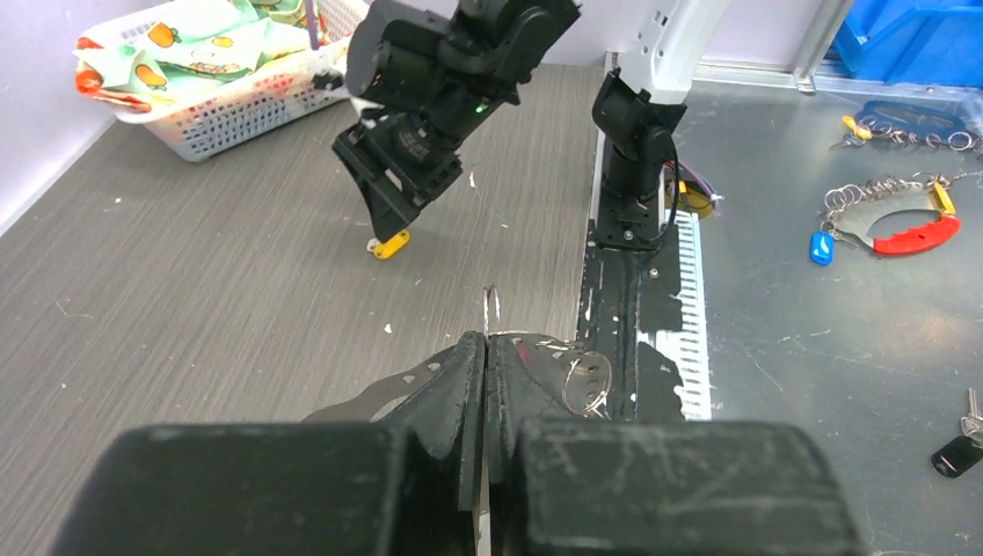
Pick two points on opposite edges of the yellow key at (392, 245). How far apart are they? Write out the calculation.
Physical size ≈ 4.4 cm
Edge pixels: (375, 255), (409, 237)
Size in pixels = √((409 − 375)² + (255 − 237)²) = 38 px
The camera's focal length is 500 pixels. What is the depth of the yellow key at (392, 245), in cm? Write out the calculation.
Distance from the camera = focal length × physical size ÷ size in pixels = 500 × 4.4 ÷ 38 = 57.9 cm
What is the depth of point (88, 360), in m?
0.505
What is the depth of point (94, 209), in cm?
63.1
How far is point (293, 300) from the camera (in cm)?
54.2
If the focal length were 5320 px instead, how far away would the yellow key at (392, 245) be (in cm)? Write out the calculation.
Distance from the camera = focal length × physical size ÷ size in pixels = 5320 × 4.4 ÷ 38 = 616.0 cm
